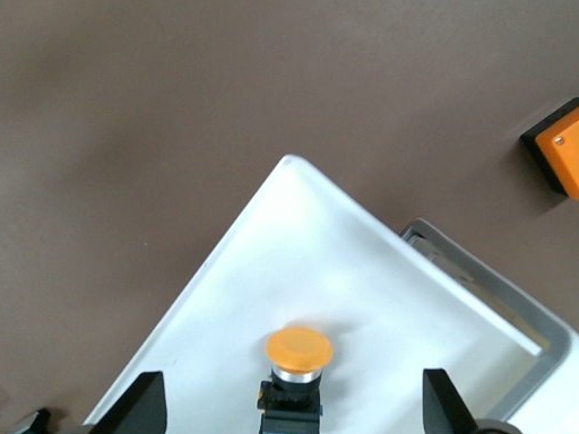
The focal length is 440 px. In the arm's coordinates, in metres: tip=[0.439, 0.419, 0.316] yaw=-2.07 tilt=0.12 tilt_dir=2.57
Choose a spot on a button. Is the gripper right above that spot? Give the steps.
Button: pixel (297, 385)
Going straight down, the gripper lands at: (303, 284)
Offset right in the image: about -0.003 m
Offset up in the image: about -0.048 m
Image right, in the arm's axes = (cos(yaw), sin(yaw)) = (cos(-2.07), sin(-2.07)) = (-0.479, -0.878)
Image up, in the arm's axes = (-sin(yaw), cos(yaw)) = (0.878, -0.479)
Move = offset right * image right + offset up * image up = -0.003 * (-0.479, -0.878) + (-0.048) * (0.878, -0.479) = (-0.041, 0.026) m
New position = tip + move = (0.439, 0.419) + (-0.041, 0.026) = (0.398, 0.445) m
Length of the move = sqrt((-0.041)^2 + 0.026^2) = 0.049 m
Lined up (within 0.02 m)? 0.049 >= 0.02, so no
